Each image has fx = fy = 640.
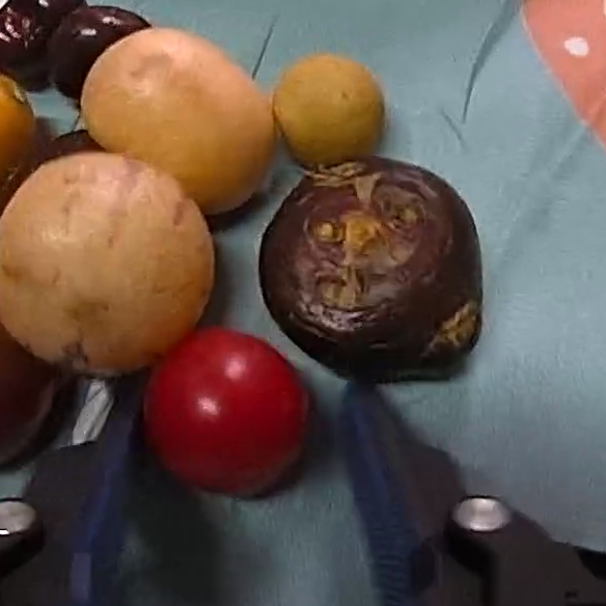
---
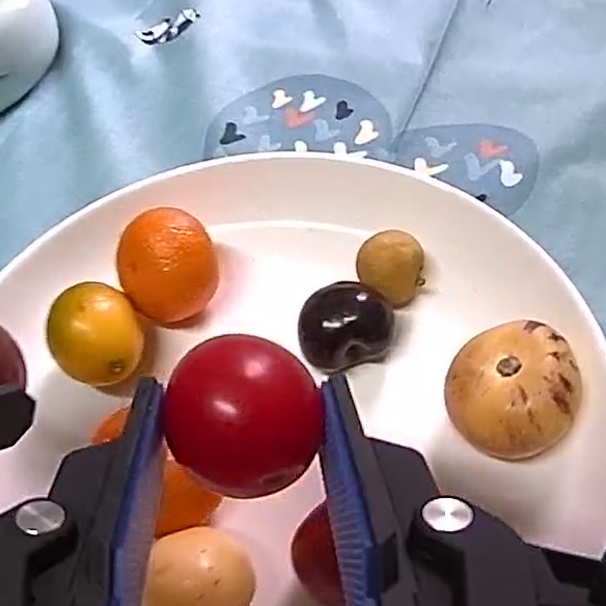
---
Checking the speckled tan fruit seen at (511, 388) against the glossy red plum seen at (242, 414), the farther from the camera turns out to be the speckled tan fruit.
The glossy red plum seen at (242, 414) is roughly three centimetres across.
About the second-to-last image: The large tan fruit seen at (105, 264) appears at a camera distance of ten centimetres.
